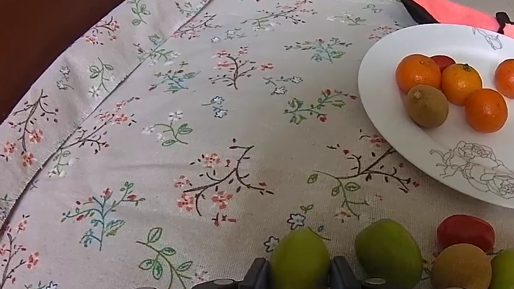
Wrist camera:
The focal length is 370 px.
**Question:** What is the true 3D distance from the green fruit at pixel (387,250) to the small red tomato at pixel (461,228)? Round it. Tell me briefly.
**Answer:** They're about 4 centimeters apart.

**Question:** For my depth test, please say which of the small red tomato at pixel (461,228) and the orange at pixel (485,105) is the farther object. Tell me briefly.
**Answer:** The orange, I'd say.

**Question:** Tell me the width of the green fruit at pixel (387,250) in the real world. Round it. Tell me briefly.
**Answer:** Something like 3 centimeters.

